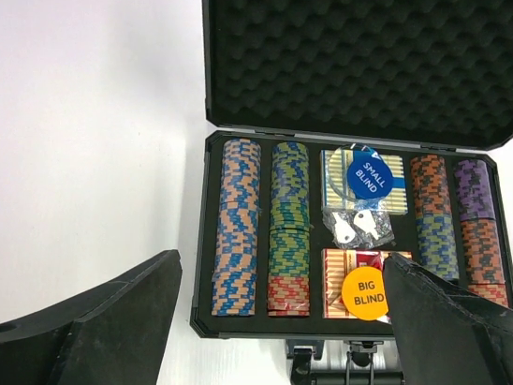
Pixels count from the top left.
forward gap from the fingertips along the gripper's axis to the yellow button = 82 mm
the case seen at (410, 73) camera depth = 344 mm
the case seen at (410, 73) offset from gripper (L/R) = right 123 mm
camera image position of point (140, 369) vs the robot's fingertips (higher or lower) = lower
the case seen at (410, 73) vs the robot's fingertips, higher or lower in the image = higher
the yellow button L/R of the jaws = right
